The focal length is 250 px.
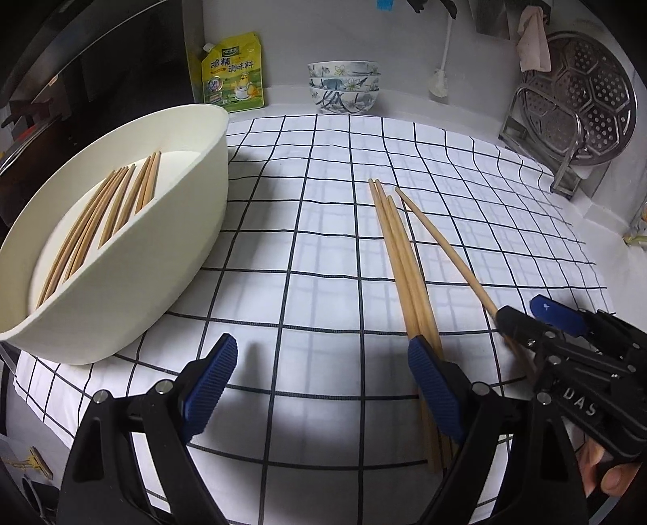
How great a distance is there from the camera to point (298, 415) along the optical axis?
112 millimetres

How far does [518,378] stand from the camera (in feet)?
0.389

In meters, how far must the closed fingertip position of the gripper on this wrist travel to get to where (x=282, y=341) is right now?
0.024

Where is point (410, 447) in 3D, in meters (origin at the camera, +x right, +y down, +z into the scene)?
(0.046, 0.094, 0.100)

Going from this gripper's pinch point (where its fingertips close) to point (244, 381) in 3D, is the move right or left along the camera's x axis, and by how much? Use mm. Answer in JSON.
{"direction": "left", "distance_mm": 43}

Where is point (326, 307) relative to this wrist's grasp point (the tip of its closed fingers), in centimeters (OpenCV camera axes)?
(0.2, -1.2, 2.1)

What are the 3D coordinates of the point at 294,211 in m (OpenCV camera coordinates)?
(-0.024, -0.050, 0.204)

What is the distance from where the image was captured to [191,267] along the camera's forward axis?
0.467ft

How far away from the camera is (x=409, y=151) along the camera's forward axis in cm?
29.0

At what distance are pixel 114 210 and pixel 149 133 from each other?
4.87 inches

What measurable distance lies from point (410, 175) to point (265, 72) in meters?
0.382

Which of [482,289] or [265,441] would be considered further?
[482,289]

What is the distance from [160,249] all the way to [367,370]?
127mm

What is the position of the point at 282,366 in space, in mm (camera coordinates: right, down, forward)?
(-22, 53, 127)

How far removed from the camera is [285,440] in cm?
10.3

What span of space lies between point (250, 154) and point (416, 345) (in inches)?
10.94

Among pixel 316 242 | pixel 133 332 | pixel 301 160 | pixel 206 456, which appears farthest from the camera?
pixel 301 160

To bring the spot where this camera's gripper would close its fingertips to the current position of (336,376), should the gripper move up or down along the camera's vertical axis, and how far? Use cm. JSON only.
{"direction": "down", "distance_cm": 2.3}

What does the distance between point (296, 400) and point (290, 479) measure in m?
0.045

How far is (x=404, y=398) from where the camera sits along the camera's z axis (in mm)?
118

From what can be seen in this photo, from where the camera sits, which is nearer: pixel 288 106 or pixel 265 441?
pixel 265 441

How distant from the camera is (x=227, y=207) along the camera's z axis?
208 mm

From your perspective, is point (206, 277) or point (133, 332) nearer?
point (133, 332)

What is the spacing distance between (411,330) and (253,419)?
0.104 metres

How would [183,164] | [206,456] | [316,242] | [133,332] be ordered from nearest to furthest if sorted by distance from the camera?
1. [206,456]
2. [133,332]
3. [316,242]
4. [183,164]

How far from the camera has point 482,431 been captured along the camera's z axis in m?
0.050

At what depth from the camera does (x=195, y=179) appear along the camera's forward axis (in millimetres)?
110
